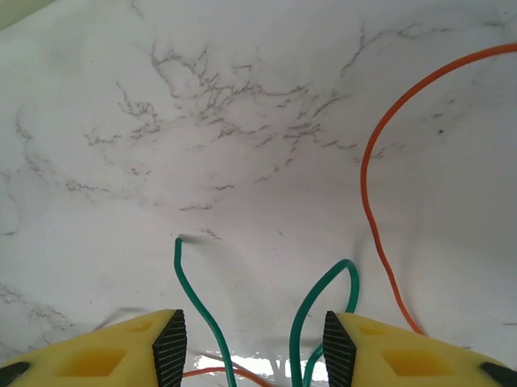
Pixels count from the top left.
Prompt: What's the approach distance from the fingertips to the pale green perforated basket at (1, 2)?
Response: 12 centimetres

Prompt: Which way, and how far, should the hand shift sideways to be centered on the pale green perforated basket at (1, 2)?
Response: Left 13 centimetres

